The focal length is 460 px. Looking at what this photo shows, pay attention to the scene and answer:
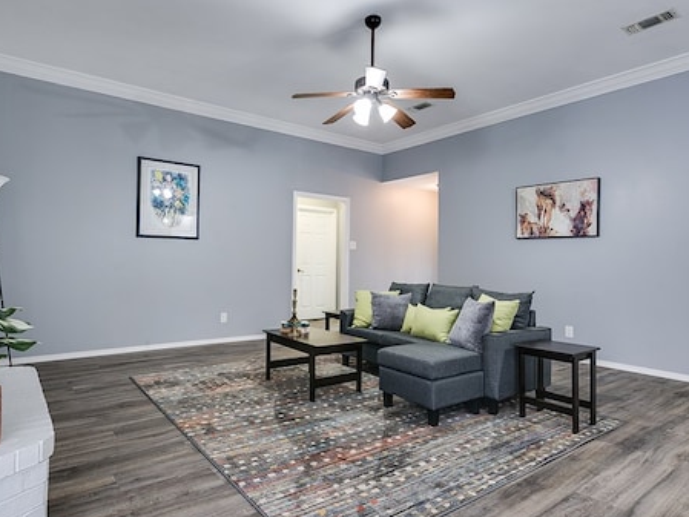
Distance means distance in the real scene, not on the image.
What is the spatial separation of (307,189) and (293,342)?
11.2ft

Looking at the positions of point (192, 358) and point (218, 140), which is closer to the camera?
point (192, 358)

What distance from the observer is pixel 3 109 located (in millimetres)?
4463

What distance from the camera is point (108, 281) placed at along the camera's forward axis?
16.6ft

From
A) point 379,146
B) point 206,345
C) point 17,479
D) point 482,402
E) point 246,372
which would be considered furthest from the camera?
point 379,146

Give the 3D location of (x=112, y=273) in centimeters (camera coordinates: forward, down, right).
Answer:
(509, 17, -260)

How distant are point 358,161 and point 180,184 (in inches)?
116

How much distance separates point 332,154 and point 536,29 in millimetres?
3699

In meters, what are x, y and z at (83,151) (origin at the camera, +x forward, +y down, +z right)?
(4.91, -1.17, -2.84)

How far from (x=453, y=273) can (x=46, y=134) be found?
5.19 m

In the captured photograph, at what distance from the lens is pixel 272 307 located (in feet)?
20.8

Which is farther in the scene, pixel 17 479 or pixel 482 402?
pixel 482 402

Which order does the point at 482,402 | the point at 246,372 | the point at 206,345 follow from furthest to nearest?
the point at 206,345 → the point at 246,372 → the point at 482,402

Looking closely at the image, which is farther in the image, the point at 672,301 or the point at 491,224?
the point at 491,224

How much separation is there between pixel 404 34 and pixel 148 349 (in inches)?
169

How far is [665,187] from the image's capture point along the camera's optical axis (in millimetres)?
4497

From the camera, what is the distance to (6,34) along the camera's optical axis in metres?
3.93

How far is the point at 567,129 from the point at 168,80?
4.49 m

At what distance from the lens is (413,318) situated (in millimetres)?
4165

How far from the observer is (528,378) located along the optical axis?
3.54m

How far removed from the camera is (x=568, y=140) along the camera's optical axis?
5.23 metres

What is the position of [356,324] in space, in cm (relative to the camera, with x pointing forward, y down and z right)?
(471, 67, 12)

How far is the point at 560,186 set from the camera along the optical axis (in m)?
5.28
